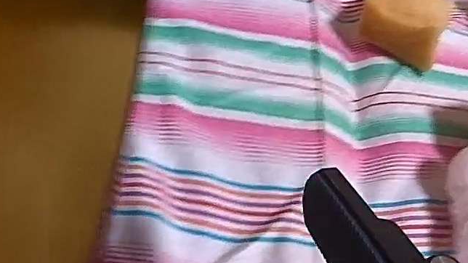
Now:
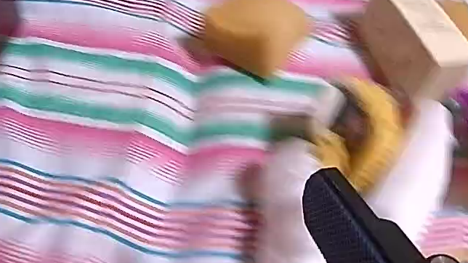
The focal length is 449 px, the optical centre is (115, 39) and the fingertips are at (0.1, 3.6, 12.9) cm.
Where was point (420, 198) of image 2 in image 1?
out of view
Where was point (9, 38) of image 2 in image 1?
[151, 20]
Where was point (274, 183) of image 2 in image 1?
out of view
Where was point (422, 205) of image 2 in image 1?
out of view
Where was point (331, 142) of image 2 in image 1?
out of view
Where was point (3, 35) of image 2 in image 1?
[142, 16]
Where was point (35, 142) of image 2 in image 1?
[218, 146]
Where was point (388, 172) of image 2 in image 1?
out of view
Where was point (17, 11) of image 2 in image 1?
out of view
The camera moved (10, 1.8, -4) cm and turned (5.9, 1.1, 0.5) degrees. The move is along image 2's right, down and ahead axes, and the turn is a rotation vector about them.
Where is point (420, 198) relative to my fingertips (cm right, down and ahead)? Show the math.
In image 1: out of view, so can't triangulate
Estimated depth: about 17.0 cm
Right of the camera: about 14.8 cm
Down from the camera: about 7.7 cm
Offset = (right, down, depth) - fingertips = (14.8, 7.7, 17.0) - (0.1, 3.6, 12.9) = (14.7, 4.1, 4.1) cm
Between the fingers? no
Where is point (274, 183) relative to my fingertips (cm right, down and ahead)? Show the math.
In image 1: out of view, so can't triangulate
Estimated depth: about 20.7 cm
Right of the camera: about 8.0 cm
Down from the camera: about 7.2 cm
Offset = (right, down, depth) - fingertips = (8.0, 7.2, 20.7) - (0.1, 3.6, 12.9) = (7.9, 3.6, 7.8) cm
Between the fingers? no
